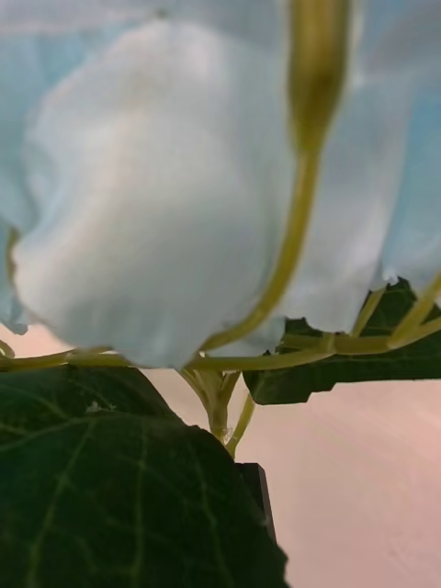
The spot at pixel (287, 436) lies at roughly 0.156m from the camera.
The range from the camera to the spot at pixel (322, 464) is 0.157m.
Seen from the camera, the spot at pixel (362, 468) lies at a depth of 0.154m.
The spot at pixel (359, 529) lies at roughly 0.161m from the camera.
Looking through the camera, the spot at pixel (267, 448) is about 0.160m away.
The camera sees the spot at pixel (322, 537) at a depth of 0.166m.
